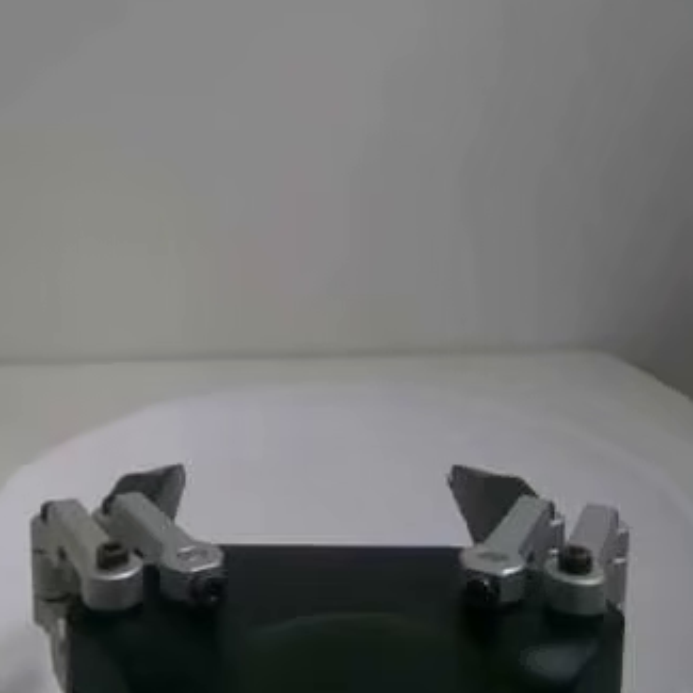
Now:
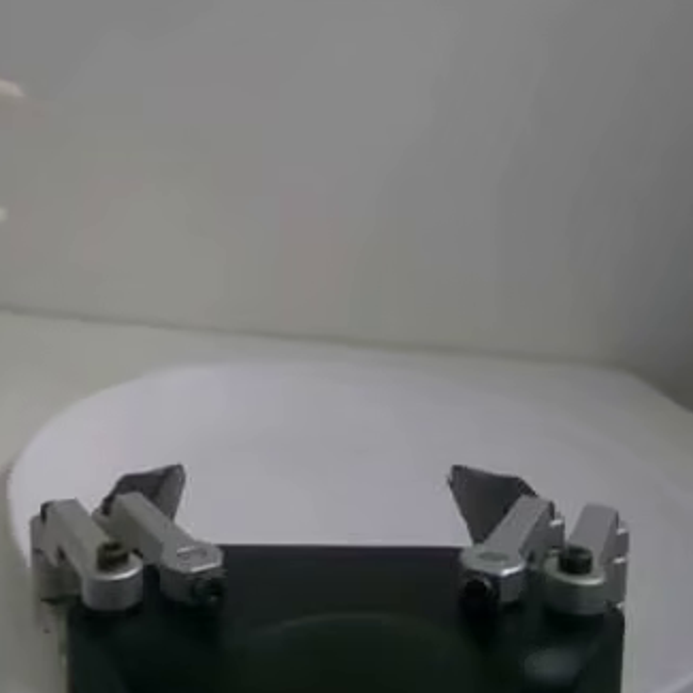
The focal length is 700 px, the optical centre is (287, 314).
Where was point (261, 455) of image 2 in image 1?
[233, 493]
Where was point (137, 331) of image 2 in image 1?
[103, 369]
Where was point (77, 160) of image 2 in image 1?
[21, 202]
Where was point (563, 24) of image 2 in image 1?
[501, 9]
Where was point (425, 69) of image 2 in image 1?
[366, 70]
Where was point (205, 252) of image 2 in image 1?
[164, 281]
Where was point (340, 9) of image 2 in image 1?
[272, 18]
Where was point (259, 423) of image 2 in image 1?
[229, 458]
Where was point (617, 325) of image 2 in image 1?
[590, 306]
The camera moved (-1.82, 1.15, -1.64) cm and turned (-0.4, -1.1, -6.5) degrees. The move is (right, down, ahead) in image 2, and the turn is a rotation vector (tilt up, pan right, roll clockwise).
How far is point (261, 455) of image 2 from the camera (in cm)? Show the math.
In image 1: (233, 493)
Lens distortion: small
Corrected for the turn = (233, 493) rotated by (0.4, 1.1, 6.5) degrees = (227, 481)
Shift in x = 227 - 261 = -34 px
Pixels from centre = 227 - 287 = -60 px
Depth = (focal length · move right - pixels from centre · move ahead) / shift = (700 · (-1.82) - (-60) · (-1.64)) / (-34) = (-1274 - 98.4) / (-34) = -1372.4 / (-34) = 40.4 cm
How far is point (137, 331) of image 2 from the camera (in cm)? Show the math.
In image 1: (103, 369)
Lens distortion: small
Corrected for the turn = (103, 369) rotated by (0.4, 1.1, 6.5) degrees = (113, 344)
Shift in x = 113 - 137 = -24 px
Pixels from centre = 113 - 287 = -174 px
Depth = (focal length · move right - pixels from centre · move ahead) / shift = (700 · (-1.82) - (-174) · (-1.64)) / (-24) = (-1274 - 285.36) / (-24) = -1559.36 / (-24) = 65.0 cm
